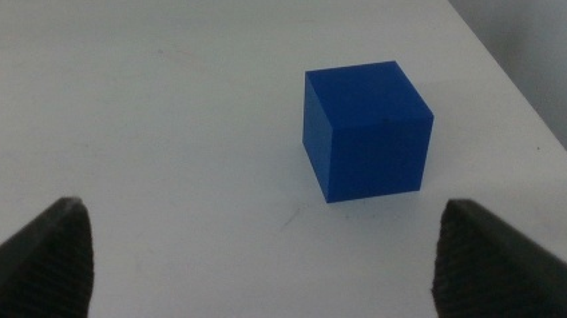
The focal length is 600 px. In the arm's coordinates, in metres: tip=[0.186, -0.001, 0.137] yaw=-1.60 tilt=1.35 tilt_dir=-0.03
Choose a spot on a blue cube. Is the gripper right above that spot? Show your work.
Blue cube: pixel (369, 116)
Going straight down, the gripper lands: below the image
Gap right in the image ≈ 0.058 m
Gap up in the image ≈ 0.153 m
Image right, in the arm's axes = (cos(yaw), sin(yaw)) = (cos(-1.60), sin(-1.60)) = (-0.029, -1.000)
Image up, in the arm's axes = (-sin(yaw), cos(yaw)) = (1.000, -0.029)
Move = gap right · image right + gap up · image up = 0.058 · (-0.029, -1.000) + 0.153 · (1.000, -0.029) = (0.151, -0.062) m
Goal = tip + move = (0.186, -0.001) + (0.151, -0.062) = (0.337, -0.063) m
Length of the move = √(0.151² + (-0.062)²) = 0.163 m
Lined up (within 0.02 m)? 0.163 ≥ 0.02, so no
